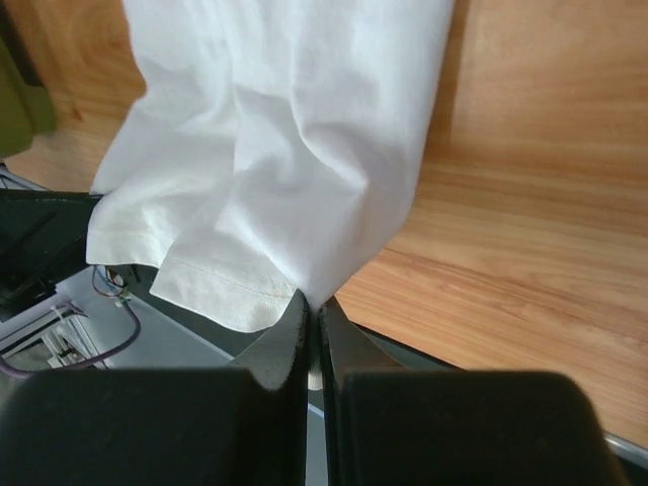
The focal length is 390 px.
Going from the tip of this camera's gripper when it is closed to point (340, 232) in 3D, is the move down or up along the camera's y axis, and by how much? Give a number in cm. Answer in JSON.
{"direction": "up", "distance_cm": 2.4}

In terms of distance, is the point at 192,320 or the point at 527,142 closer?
the point at 527,142

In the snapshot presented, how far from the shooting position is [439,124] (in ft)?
0.516

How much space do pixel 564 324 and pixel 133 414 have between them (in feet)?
0.600

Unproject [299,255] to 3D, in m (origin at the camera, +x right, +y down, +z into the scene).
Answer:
(-0.008, 0.005, 0.147)

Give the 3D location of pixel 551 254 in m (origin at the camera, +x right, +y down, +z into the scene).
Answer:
(0.093, 0.005, 0.156)

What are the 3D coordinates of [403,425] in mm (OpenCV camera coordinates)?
(7, 15, 31)

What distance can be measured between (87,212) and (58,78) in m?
0.180

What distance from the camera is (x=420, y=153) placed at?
16.0cm

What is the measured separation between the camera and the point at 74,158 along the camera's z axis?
420 mm

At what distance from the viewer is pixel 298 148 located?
185mm

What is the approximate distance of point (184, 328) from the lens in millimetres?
452

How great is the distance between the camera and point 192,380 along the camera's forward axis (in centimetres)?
3.4

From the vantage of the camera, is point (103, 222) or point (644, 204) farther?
point (103, 222)

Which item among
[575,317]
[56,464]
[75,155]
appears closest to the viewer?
[56,464]

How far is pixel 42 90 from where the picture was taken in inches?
14.70

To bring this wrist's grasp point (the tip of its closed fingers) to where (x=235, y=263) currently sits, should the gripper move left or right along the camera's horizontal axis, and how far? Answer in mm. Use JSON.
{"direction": "left", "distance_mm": 36}

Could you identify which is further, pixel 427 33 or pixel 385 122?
pixel 385 122

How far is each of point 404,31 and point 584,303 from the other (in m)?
0.128

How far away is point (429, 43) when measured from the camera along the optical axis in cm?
13.7

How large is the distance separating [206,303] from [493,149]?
137 millimetres

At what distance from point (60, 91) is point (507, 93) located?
390mm

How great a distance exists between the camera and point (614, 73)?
11.7 cm

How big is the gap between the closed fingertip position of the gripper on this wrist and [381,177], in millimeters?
58

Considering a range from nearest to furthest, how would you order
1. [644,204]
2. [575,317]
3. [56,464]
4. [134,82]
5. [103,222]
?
1. [56,464]
2. [644,204]
3. [575,317]
4. [103,222]
5. [134,82]

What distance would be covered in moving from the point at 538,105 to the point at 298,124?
3.82 inches

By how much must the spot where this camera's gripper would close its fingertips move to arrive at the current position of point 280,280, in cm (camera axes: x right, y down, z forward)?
(-1.4, -0.4, 1.0)
